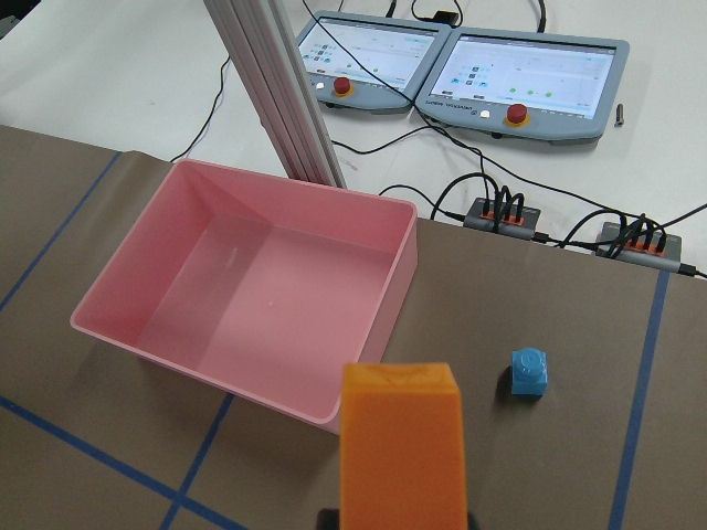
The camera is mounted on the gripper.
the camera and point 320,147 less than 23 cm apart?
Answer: No.
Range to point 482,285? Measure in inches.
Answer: 22.9 in.
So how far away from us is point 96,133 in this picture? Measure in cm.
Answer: 105.8 cm.
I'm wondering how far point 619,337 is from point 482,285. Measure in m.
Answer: 0.147 m.
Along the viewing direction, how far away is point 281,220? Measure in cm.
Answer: 67.1 cm.
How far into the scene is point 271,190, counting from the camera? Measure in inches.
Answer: 24.3 in.
